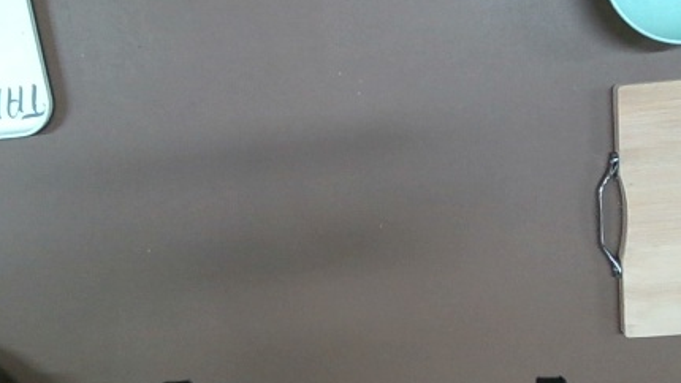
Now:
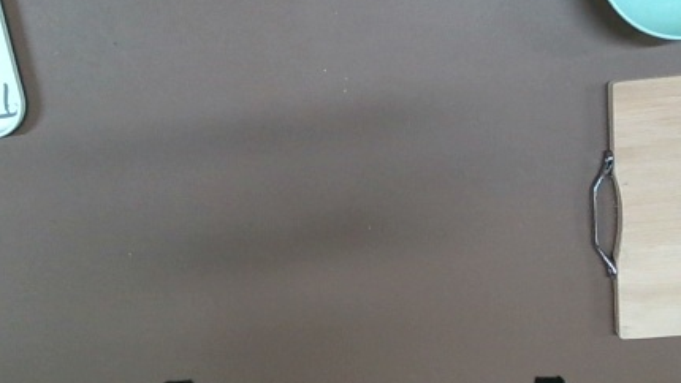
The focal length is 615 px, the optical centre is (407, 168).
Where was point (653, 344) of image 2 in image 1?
[658, 343]
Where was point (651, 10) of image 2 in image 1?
[655, 16]
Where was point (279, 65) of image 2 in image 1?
[296, 68]
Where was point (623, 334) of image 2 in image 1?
[628, 333]
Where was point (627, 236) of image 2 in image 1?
[632, 236]
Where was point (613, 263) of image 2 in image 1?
[618, 262]
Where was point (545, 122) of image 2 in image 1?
[552, 124]
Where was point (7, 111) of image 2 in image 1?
[34, 111]
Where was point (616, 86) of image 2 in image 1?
[621, 89]
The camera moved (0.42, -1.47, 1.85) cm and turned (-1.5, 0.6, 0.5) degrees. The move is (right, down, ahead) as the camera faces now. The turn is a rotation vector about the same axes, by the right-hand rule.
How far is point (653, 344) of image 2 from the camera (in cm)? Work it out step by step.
Same point in image 1: (658, 343)
Lens distortion: small
Corrected for the turn = (658, 343) rotated by (1.5, -0.6, -0.5) degrees = (650, 323)
Shift in y = 323 - 344 = -21 px
Pixels from centre = 323 - 168 = 155 px
Depth = (focal length × move down - pixels from centre × move ahead) / shift = (615 × (-1.47) - 155 × 1.85) / (-21) = (-904.05 - 286.75) / (-21) = -1190.8 / (-21) = 56.7 cm
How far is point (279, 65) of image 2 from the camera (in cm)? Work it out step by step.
Same point in image 1: (296, 68)
Lens distortion: small
Corrected for the turn = (296, 68) rotated by (1.5, -0.6, -0.5) degrees = (288, 52)
Shift in y = 52 - 65 = -13 px
Pixels from centre = 52 - 168 = -116 px
Depth = (focal length × move down - pixels from centre × move ahead) / shift = (615 × (-1.47) - (-116) × 1.85) / (-13) = (-904.05 - (-214.6)) / (-13) = -689.45 / (-13) = 53.0 cm
